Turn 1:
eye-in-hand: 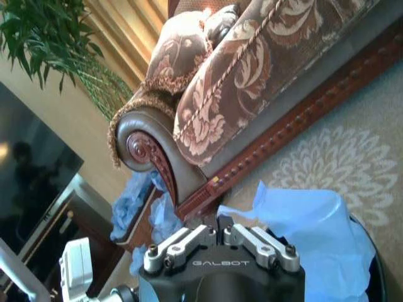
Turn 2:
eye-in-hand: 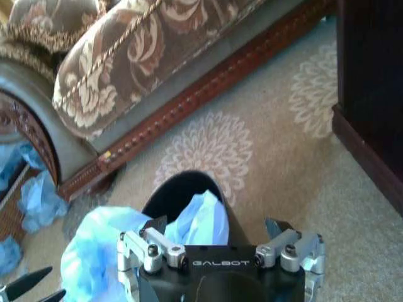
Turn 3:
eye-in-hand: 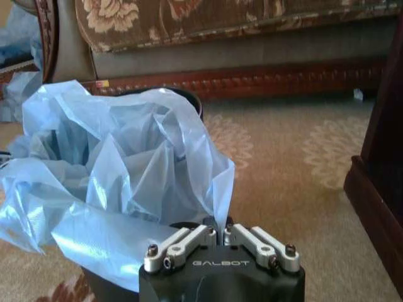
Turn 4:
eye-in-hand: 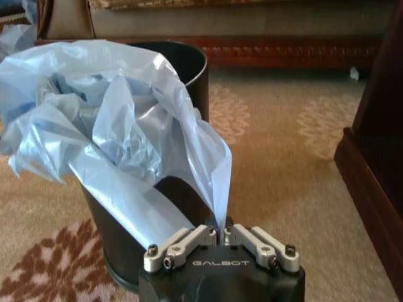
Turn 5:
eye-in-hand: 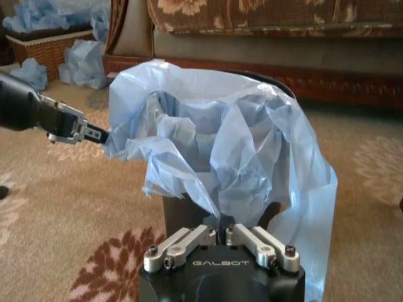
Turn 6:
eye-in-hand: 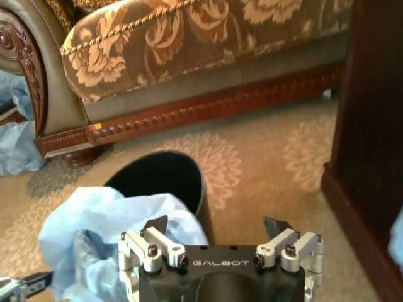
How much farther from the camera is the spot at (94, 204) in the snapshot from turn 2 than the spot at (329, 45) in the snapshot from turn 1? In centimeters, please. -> 47.6 centimeters
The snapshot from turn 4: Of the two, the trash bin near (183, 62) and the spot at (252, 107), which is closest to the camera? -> the trash bin near (183, 62)
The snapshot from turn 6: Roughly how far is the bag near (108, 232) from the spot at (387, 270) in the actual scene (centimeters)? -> 51.2 centimeters
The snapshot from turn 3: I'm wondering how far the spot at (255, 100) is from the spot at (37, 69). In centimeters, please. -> 130.3 centimeters
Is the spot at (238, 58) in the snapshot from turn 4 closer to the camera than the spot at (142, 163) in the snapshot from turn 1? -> yes
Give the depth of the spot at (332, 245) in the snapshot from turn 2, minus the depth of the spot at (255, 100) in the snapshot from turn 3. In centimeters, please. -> -47.8 centimeters
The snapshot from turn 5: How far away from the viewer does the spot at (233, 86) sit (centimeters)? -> 25.6 centimeters
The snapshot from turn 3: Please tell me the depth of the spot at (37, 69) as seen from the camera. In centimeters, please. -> 124.2 centimeters
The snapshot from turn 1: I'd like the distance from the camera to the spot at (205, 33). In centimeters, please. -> 119.9 centimeters
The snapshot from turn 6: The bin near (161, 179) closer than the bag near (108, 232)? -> no
